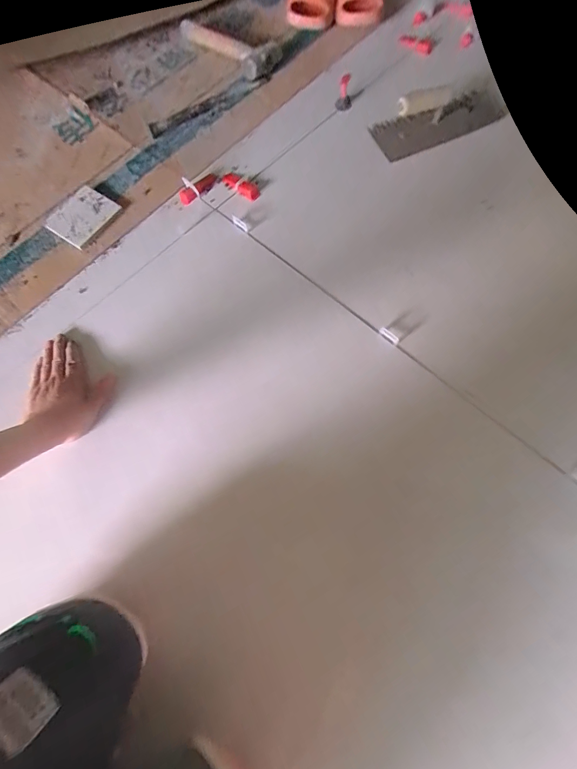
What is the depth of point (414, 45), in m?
0.807
